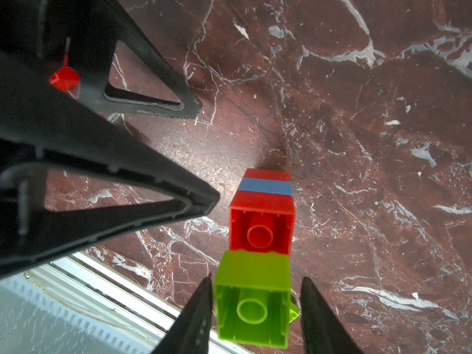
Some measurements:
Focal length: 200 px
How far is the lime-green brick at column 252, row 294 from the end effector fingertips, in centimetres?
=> 1.1 centimetres
